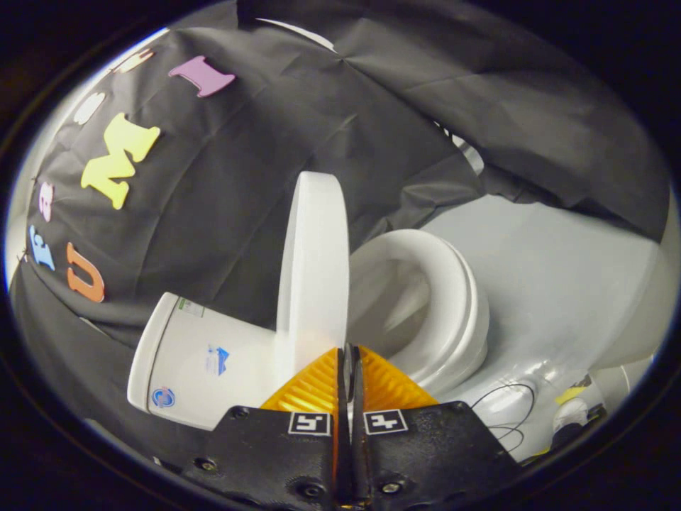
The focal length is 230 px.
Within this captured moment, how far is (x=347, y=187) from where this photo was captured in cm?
92.4

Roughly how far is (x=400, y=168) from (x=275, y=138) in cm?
53.6

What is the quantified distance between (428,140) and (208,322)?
1020 millimetres

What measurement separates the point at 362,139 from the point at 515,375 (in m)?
1.020

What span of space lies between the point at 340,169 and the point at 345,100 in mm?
338

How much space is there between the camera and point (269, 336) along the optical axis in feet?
1.807

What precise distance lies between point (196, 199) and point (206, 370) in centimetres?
72.1

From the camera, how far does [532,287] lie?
0.454m

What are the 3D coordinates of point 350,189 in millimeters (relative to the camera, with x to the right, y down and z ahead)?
(42, -321, 929)

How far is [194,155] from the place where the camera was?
25.76 inches

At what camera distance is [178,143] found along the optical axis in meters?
0.592

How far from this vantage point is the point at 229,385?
35.2 centimetres

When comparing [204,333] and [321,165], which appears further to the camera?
[321,165]

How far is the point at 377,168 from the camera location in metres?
0.887

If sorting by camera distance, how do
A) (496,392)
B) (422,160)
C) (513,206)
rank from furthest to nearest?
(422,160) → (513,206) → (496,392)

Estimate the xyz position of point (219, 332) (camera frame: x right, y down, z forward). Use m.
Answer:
(-0.291, 0.209, 0.462)

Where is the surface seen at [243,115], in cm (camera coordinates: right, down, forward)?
(-37.4, -61.4, 64.9)

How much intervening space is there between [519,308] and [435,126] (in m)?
0.787

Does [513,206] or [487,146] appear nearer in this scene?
[487,146]

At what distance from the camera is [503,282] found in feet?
1.792

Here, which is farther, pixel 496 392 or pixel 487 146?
pixel 487 146

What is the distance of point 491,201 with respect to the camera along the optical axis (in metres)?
0.786

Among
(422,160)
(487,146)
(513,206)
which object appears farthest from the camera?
(422,160)
